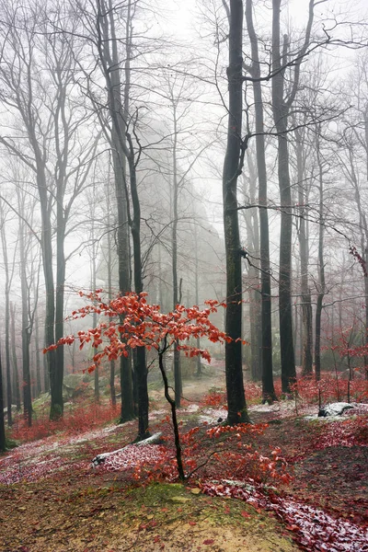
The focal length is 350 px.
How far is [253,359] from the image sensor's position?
20.4m

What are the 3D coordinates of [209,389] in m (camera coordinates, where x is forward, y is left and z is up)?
(19.06, -1.39, -6.25)

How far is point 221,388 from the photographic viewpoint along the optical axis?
19547 millimetres

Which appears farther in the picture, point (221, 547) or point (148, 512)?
point (148, 512)

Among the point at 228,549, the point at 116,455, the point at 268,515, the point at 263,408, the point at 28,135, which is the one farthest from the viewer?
the point at 28,135

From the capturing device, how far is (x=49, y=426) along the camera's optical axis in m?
13.7

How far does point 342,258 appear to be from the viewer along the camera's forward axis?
35.9 m

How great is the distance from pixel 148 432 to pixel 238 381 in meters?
2.39

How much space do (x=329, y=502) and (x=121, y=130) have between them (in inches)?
423

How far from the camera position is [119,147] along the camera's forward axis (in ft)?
37.2

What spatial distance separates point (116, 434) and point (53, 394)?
18.9 ft

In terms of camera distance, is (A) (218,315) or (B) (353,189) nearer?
(B) (353,189)

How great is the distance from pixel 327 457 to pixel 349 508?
1.85 meters

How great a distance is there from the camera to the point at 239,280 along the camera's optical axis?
7.41m

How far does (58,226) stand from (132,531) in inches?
540

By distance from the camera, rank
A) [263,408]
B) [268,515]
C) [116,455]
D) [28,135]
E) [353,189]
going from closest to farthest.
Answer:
[268,515] → [116,455] → [263,408] → [28,135] → [353,189]

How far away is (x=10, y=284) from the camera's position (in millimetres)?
22406

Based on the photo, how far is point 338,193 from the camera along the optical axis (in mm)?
16094

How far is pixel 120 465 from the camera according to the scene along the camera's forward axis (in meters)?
5.99

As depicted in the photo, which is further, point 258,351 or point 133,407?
point 258,351

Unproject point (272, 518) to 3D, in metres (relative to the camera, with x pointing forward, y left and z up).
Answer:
(3.33, -0.85, -2.33)

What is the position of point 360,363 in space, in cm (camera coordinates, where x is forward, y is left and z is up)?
(2130, -1082, -540)

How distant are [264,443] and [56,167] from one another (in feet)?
43.6
